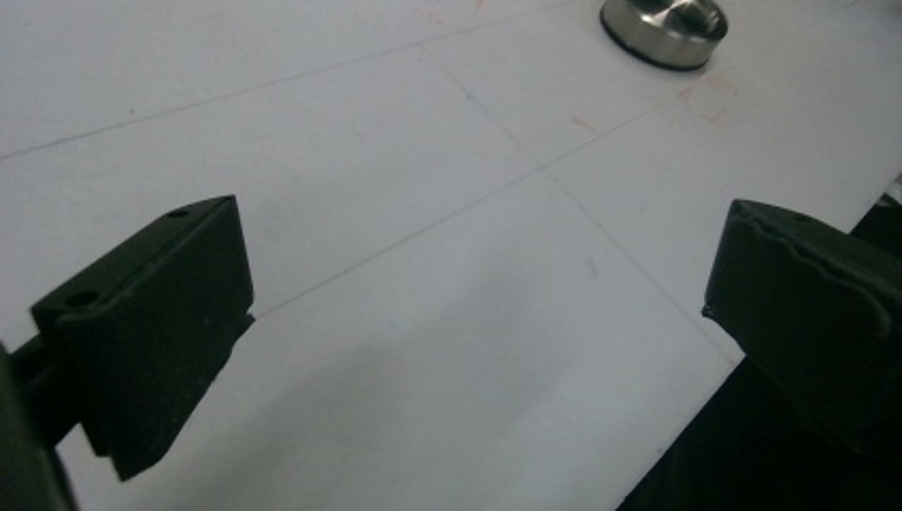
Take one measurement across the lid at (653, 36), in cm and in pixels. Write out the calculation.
Real span: about 6.5 cm
Opposite edges: (609, 36), (724, 36)
Apparent span = 724 - 609 = 115 px
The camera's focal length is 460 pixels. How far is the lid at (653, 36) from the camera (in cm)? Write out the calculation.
Distance from the camera = focal length * real span / apparent span = 460 * 6.5 / 115 = 26.0 cm
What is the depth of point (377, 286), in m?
0.15
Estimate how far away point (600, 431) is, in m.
0.15
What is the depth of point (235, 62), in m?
0.20
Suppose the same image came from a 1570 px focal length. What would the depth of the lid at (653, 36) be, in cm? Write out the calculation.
Distance from the camera = focal length * real span / apparent span = 1570 * 6.5 / 115 = 88.7 cm
